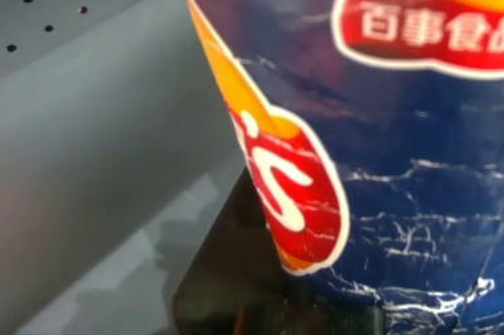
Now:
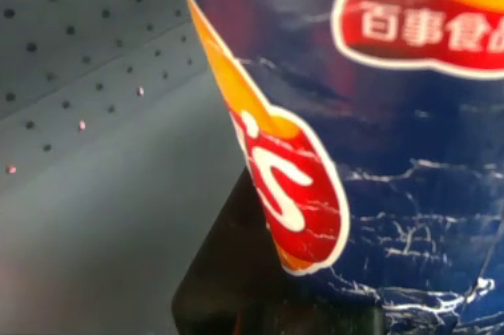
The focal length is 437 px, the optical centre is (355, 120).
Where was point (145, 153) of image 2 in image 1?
[122, 59]
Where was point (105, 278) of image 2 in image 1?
[77, 187]
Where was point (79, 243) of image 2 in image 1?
[48, 151]
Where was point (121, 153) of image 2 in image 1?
[96, 58]
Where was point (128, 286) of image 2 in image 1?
[102, 196]
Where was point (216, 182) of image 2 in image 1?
[199, 92]
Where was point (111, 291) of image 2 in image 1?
[83, 200]
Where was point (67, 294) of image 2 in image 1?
[36, 202]
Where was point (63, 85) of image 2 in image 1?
out of view
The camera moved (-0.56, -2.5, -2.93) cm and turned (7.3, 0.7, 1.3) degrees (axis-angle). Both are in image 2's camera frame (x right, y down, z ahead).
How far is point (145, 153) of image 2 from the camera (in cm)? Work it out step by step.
Match in image 1: (122, 59)
Lens distortion: small
Without the rotation = (122, 59) rotated by (-7.3, -0.7, -1.3) degrees = (116, 120)
Shift in y = 120 - 153 = -33 px
Pixels from centre = 120 - 120 = 0 px
Depth = (focal length * move down - pixels from centre * move ahead) / shift = (437 * (-2.5) - 0 * (-2.93)) / (-33) = (-1092.5 - 0) / (-33) = -1092.5 / (-33) = 33.1 cm
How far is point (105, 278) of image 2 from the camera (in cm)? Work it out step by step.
Match in image 1: (77, 187)
Lens distortion: small
Without the rotation = (77, 187) rotated by (-7.3, -0.7, -1.3) degrees = (63, 253)
Shift in x = 63 - 105 = -42 px
Pixels from centre = 63 - 355 = -292 px
Depth = (focal length * move right - pixels from centre * move ahead) / shift = (437 * (-0.56) - (-292) * (-2.93)) / (-42) = (-244.72 - 855.56) / (-42) = -1100.28 / (-42) = 26.2 cm
